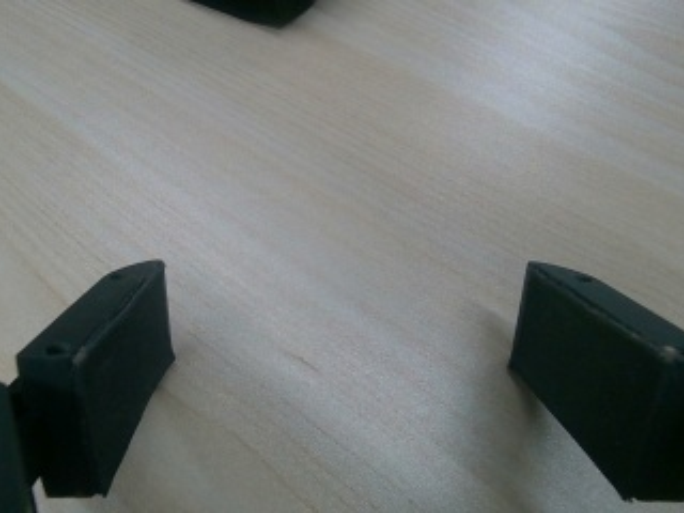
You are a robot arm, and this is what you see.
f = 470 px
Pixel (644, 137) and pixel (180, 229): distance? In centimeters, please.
about 14.0 centimetres
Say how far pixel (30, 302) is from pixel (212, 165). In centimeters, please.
about 5.9 centimetres
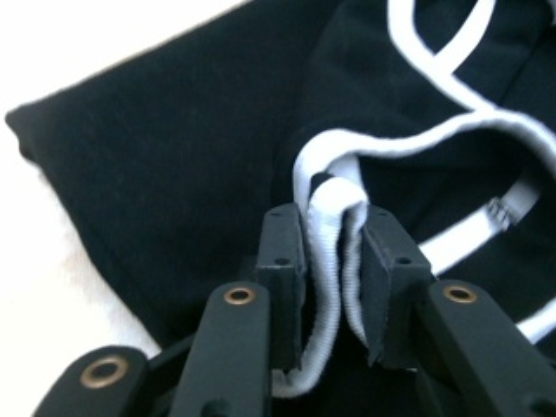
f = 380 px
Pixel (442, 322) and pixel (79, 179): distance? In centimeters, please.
about 13.7 centimetres
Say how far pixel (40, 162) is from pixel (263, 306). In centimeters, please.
about 12.5 centimetres
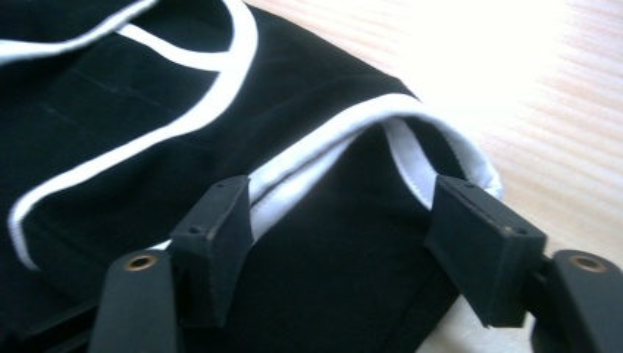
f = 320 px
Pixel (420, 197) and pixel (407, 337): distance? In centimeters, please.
about 4.0 centimetres
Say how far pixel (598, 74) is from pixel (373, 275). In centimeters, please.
about 14.8 centimetres
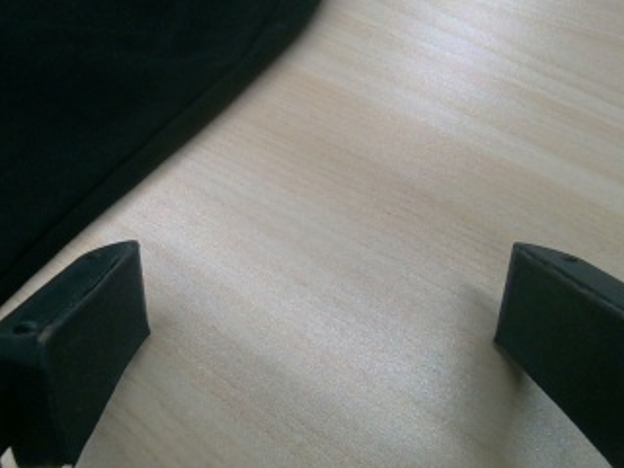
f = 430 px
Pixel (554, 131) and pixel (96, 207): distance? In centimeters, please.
about 14.6 centimetres
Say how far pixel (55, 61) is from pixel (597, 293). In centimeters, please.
about 16.8 centimetres
